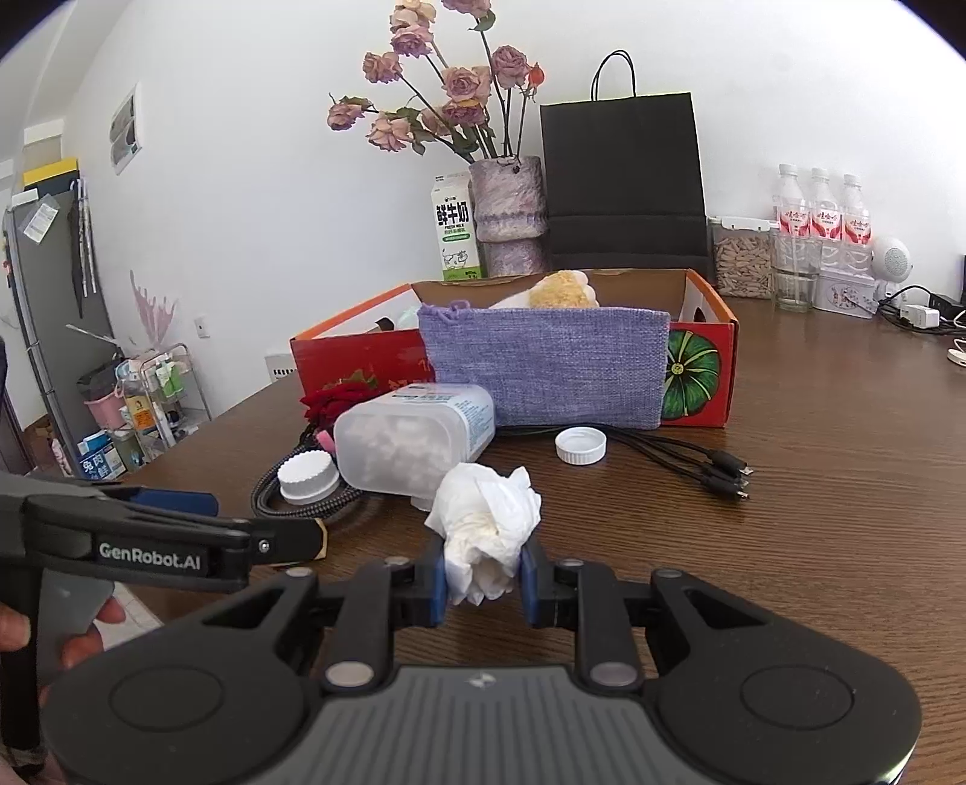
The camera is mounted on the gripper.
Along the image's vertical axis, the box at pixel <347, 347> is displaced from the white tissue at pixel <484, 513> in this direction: up.
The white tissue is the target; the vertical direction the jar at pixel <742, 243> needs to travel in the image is down.
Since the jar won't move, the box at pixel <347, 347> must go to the right in the image to meet it.
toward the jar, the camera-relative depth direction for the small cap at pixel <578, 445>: farther
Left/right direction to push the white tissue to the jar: right.
